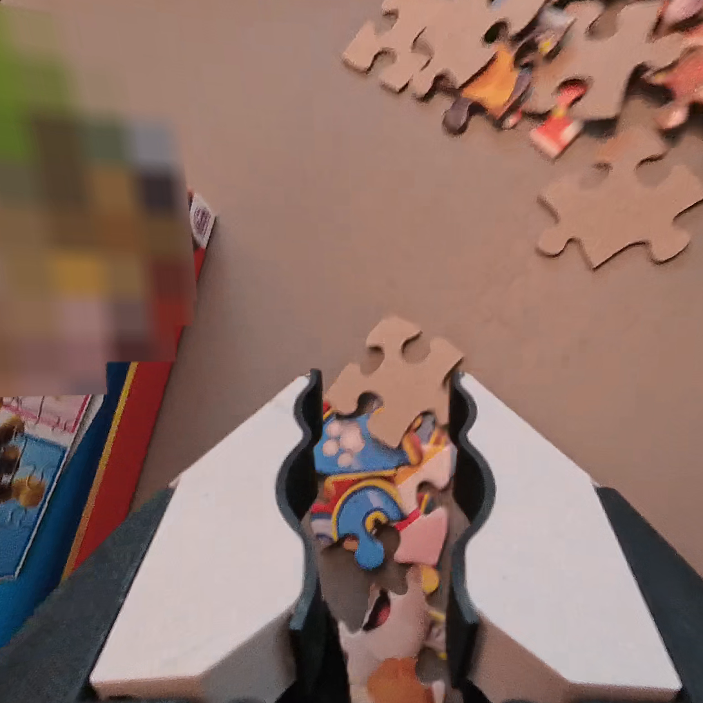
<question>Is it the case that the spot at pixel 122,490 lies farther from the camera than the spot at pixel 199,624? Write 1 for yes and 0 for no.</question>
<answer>1</answer>
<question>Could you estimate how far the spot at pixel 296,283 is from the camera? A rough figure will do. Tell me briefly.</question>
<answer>Roughly 21 cm.</answer>
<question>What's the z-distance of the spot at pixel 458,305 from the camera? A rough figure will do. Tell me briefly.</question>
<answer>The depth is 18 cm.</answer>
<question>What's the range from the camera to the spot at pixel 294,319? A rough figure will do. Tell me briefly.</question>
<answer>21 cm.</answer>
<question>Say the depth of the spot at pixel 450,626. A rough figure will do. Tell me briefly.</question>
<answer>8 cm or so.</answer>
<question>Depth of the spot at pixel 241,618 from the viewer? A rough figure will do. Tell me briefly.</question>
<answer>Its depth is about 7 cm.</answer>
